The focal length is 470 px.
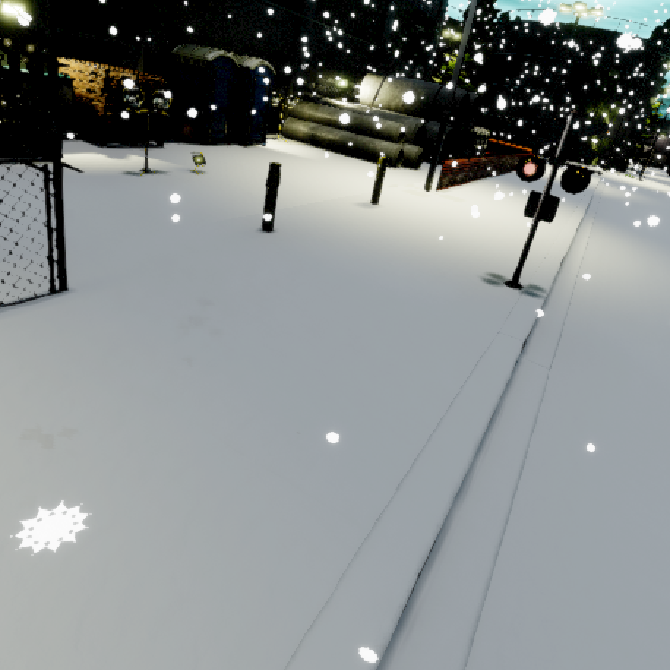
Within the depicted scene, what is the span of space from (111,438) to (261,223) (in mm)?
5677

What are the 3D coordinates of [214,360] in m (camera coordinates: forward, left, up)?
(4.46, 1.11, -0.21)

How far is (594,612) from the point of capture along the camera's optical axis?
127 inches

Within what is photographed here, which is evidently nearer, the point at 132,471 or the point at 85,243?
the point at 132,471

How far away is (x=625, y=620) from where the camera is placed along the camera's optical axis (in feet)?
10.5

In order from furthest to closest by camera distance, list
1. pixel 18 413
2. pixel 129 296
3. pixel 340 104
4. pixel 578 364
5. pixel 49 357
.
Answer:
1. pixel 340 104
2. pixel 578 364
3. pixel 129 296
4. pixel 49 357
5. pixel 18 413

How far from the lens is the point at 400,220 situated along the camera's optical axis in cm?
1050

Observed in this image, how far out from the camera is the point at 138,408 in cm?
375

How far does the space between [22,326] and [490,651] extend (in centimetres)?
445

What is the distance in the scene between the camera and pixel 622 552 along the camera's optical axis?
3697 mm

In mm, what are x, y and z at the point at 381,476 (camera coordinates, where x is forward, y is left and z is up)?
(3564, -346, -1011)

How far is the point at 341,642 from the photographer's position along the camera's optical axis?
2.52 m

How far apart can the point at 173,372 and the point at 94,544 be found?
64.2 inches

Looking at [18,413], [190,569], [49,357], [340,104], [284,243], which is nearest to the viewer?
[190,569]

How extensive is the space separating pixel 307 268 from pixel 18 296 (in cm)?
352

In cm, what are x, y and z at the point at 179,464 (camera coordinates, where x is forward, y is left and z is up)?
(336, 105, -85)

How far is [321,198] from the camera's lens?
38.2ft

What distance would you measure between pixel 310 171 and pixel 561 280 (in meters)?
8.62

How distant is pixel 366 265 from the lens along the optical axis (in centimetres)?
745

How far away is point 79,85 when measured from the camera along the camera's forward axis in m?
11.8

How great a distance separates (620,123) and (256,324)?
53.0 metres

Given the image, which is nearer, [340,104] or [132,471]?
[132,471]
